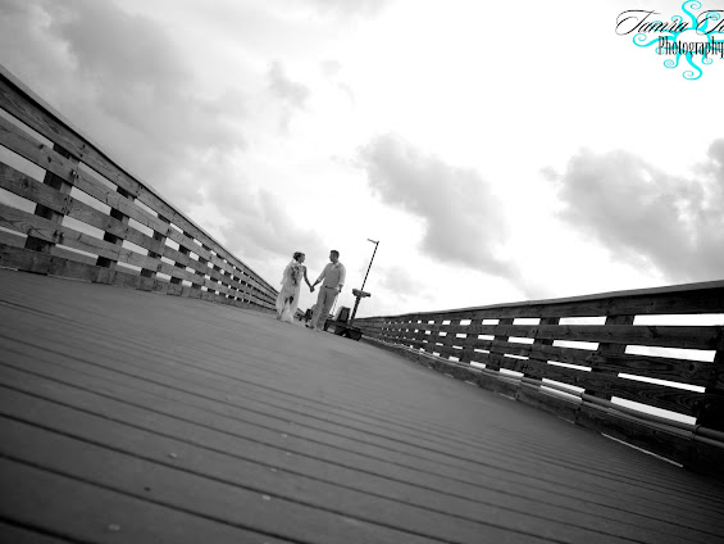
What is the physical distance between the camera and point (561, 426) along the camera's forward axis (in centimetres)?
399

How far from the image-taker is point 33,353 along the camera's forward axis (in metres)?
1.61

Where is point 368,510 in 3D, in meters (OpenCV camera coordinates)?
(0.02, 0.69, 1.21)

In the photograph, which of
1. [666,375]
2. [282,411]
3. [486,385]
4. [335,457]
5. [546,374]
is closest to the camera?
[335,457]

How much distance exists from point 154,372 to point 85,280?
4.17 meters

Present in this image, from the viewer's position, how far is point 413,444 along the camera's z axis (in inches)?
78.9

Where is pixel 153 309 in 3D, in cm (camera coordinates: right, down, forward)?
(-217, 39, 429)

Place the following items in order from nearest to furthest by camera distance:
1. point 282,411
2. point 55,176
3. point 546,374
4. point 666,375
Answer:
1. point 282,411
2. point 666,375
3. point 55,176
4. point 546,374

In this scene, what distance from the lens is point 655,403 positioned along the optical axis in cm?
355

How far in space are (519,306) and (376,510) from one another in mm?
5731

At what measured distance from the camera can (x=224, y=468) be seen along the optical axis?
1.18 m

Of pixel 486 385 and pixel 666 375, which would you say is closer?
pixel 666 375

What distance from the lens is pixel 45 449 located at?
98 centimetres

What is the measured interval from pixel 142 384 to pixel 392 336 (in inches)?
567

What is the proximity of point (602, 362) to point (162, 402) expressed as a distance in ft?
14.0

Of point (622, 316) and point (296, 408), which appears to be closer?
point (296, 408)

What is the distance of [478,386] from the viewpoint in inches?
260

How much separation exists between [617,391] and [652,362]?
453mm

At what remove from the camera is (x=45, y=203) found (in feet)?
13.5

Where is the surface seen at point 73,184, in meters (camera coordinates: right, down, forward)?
(-3.11, -0.95, 4.45)

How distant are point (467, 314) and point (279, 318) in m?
5.18

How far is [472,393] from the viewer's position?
17.3ft

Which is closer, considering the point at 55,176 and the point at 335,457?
the point at 335,457
